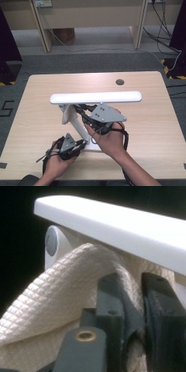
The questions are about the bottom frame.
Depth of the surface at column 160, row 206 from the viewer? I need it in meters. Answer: 1.340 m.
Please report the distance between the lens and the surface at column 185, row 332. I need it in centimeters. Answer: 6.9 cm.
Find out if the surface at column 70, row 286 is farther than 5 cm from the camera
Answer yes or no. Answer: Yes.
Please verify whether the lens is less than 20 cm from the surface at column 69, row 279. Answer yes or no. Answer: Yes.
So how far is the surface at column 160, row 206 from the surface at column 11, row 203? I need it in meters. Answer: 0.742 m.
